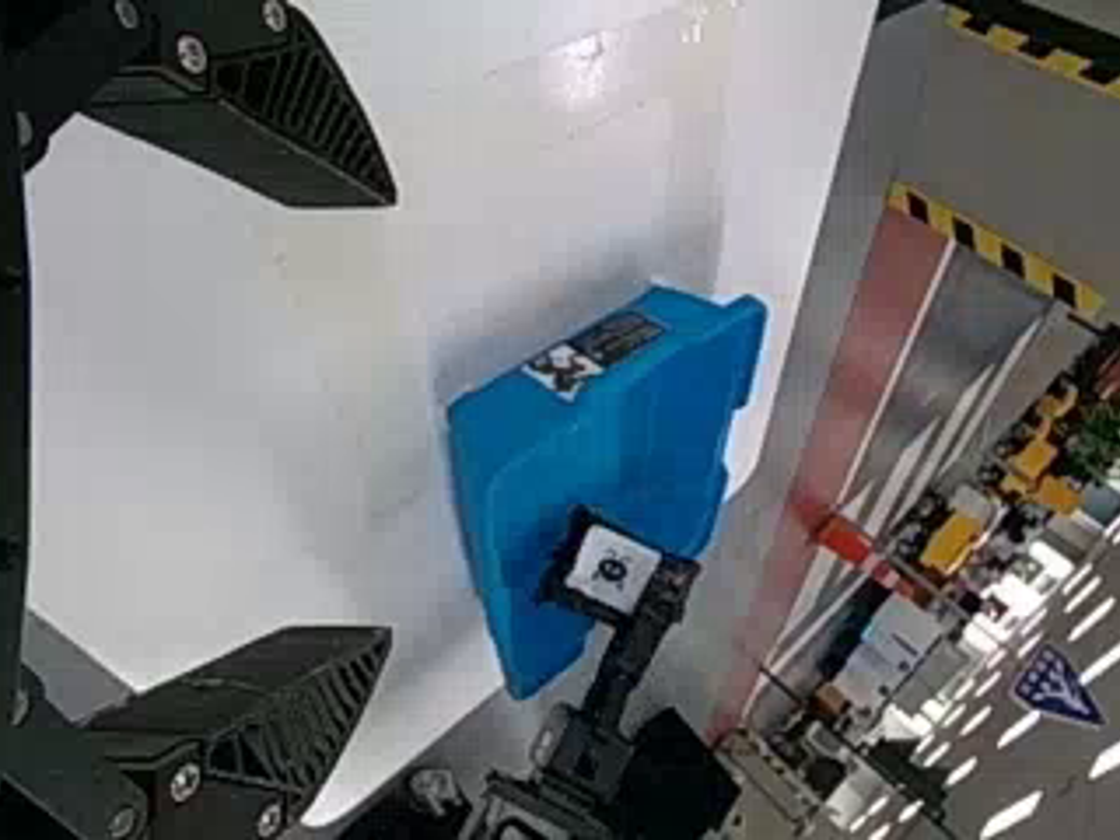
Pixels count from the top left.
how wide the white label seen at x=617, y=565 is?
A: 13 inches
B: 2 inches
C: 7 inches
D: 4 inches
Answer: B
